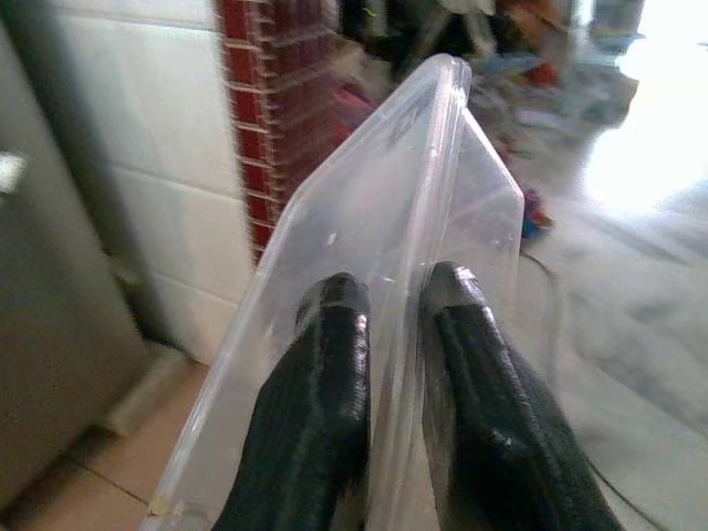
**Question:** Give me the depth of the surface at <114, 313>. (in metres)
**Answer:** That's 0.815 metres.

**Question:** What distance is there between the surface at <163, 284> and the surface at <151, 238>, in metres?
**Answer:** I'd say 0.107 metres.

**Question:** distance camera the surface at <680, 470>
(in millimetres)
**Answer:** The surface at <680, 470> sits about 798 millimetres away.

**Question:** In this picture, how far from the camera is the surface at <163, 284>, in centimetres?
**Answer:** Roughly 87.7 centimetres from the viewpoint.

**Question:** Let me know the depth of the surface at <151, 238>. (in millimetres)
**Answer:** The depth is 816 millimetres.

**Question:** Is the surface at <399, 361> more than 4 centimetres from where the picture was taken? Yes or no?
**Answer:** Yes

